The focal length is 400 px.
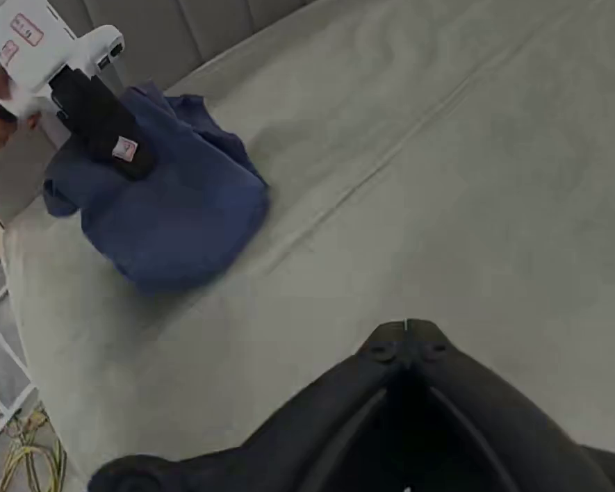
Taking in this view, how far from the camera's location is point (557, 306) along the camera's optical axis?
0.203 meters

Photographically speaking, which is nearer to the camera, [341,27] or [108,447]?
[108,447]

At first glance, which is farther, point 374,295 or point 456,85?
point 456,85

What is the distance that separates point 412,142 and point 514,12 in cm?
34.6

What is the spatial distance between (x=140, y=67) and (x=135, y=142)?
420 mm

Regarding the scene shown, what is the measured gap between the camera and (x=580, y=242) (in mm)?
219

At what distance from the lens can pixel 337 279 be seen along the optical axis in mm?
282

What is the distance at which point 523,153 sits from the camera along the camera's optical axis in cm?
28.6

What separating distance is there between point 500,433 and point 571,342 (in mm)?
167

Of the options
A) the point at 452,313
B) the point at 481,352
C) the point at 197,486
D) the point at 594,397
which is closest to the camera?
the point at 197,486

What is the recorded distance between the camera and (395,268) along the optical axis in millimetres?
268

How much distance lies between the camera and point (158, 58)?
66.3cm

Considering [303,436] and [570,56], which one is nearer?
[303,436]

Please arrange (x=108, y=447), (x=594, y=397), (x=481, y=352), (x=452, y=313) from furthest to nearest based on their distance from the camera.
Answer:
(x=108, y=447)
(x=452, y=313)
(x=481, y=352)
(x=594, y=397)

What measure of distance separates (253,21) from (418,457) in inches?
34.23

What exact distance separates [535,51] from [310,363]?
1.402 ft

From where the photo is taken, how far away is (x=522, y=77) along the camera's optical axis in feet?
1.152

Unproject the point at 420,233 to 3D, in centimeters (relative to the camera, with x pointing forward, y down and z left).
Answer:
(27.8, -0.8, -8.1)

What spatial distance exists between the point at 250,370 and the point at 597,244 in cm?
24.5

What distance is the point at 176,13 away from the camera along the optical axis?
2.117ft

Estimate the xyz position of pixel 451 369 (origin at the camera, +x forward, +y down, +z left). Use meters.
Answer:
(0.085, 0.030, -0.031)

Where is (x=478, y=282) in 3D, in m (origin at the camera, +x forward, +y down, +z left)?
(0.236, 0.026, -0.107)

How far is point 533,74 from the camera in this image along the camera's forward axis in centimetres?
35.0
